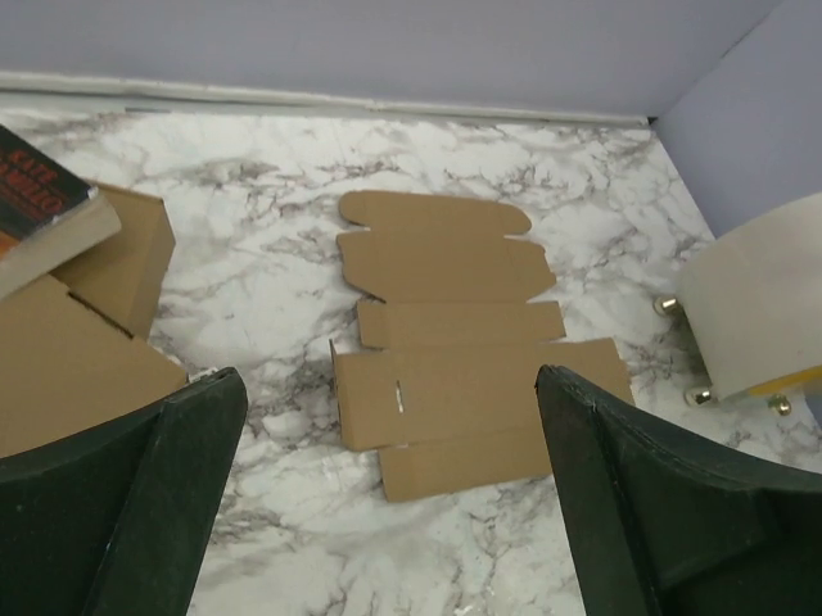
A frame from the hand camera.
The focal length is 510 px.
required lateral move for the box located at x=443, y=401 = right
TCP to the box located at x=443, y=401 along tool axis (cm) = 17.0
